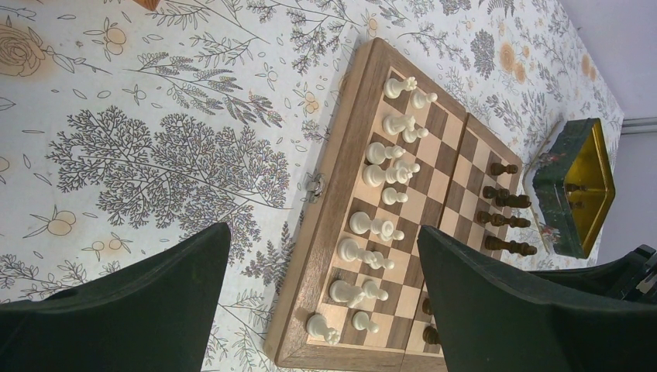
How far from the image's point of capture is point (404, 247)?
324 mm

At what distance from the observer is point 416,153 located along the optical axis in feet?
1.074

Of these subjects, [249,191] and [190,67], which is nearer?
[190,67]

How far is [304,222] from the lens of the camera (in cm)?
28.0

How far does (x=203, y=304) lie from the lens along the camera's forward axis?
4.61 inches

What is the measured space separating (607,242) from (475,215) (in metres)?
0.598

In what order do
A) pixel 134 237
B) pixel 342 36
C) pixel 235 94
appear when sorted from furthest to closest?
pixel 342 36 → pixel 235 94 → pixel 134 237

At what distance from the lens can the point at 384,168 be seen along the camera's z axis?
0.997 ft

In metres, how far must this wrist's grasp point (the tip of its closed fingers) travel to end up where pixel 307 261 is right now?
0.122

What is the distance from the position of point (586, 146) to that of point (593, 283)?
357 millimetres

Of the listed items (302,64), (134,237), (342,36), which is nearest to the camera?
(134,237)

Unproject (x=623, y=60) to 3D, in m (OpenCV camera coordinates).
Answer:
(0.571, -0.251, 0.642)

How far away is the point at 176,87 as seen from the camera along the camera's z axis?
0.225 m

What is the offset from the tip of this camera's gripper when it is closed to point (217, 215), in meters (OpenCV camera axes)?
(-0.081, 0.000, 0.096)

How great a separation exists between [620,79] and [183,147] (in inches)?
34.07

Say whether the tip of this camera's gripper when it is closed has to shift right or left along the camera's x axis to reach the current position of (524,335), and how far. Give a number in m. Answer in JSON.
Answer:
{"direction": "right", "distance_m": 0.043}

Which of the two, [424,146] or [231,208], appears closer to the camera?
[231,208]

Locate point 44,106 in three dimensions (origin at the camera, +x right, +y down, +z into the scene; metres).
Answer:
(-0.162, -0.047, 0.187)

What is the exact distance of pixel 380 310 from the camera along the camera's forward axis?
0.309 m

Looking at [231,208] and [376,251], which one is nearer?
[231,208]

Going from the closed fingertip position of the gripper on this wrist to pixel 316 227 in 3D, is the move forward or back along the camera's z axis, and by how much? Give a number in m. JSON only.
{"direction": "forward", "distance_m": 0.120}

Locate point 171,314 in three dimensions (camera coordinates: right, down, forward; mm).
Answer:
(-45, 35, 94)

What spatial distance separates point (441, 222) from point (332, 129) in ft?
0.517

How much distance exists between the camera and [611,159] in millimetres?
746

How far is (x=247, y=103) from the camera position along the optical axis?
0.254 meters

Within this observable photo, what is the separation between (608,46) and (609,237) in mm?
420

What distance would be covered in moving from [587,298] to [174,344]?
0.106 meters
